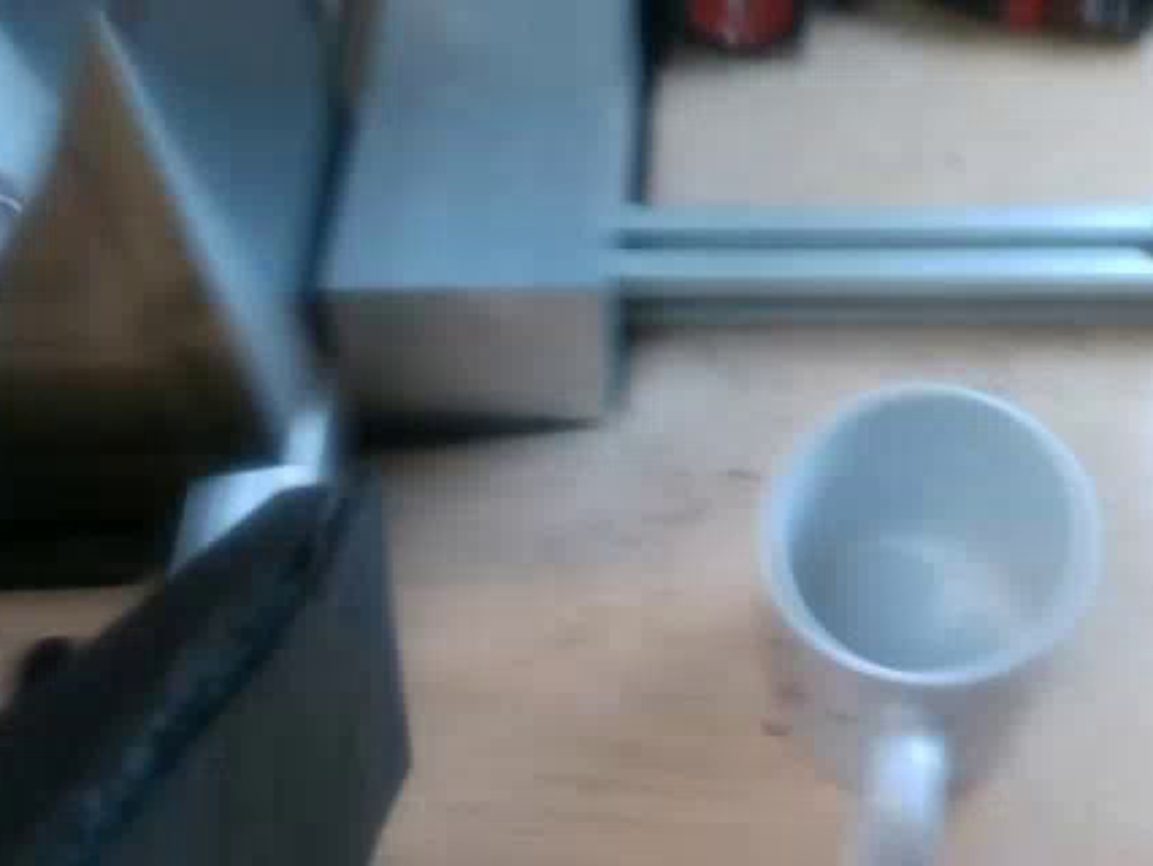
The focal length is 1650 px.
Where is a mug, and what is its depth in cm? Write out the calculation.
Location: (935, 520)
Edges: (810, 739), (1013, 407)
Apparent span = √((1013 − 810)² + (739 − 407)²) = 389 px
Actual span ≈ 10.1 cm
Depth = focal length × actual span / apparent span = 1650 × 10.1 / 389 = 42.8 cm
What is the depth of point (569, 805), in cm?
45.9
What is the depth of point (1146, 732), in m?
0.474
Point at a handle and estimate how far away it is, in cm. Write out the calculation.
Location: (910, 759)
Edges: (865, 793), (942, 806)
Apparent span = √((942 − 865)² + (806 − 793)²) = 78 px
Actual span ≈ 1.8 cm
Depth = focal length × actual span / apparent span = 1650 × 1.8 / 78 = 38.1 cm
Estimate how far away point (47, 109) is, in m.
0.314
